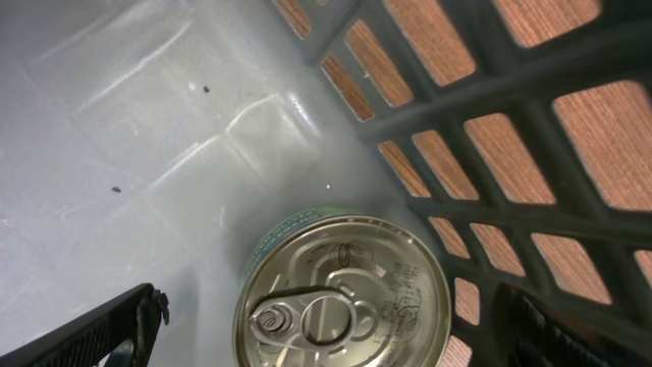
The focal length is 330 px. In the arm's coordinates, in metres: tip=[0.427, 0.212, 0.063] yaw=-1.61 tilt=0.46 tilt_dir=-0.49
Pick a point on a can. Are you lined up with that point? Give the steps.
Can: pixel (377, 295)
Where the gripper would land: (311, 280)
Offset right in the image ≈ 0.024 m
Offset up in the image ≈ -0.007 m
Image right, in the arm's axes = (cos(yaw), sin(yaw)) = (cos(-1.61), sin(-1.61)) = (-0.039, -0.999)
Image up, in the arm's axes = (-sin(yaw), cos(yaw)) = (0.999, -0.039)
Move = offset right × image right + offset up × image up = 0.024 × (-0.039, -0.999) + (-0.007) × (0.999, -0.039) = (-0.008, -0.024) m
Goal = tip + move = (0.427, 0.212) + (-0.008, -0.024) = (0.419, 0.188) m
Distance to move = √((-0.008)² + (-0.024)²) = 0.025 m
Lined up (within 0.02 m)? 0.025 ≥ 0.02, so no
